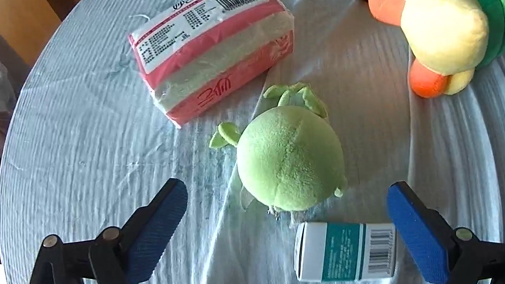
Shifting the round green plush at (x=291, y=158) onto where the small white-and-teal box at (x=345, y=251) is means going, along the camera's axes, 3.1 centimeters right, 5.4 centimeters down and 1.2 centimeters back.
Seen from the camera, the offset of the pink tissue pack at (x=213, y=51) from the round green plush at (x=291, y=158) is 5.2 centimeters left, 6.7 centimeters up and 2.4 centimeters forward.
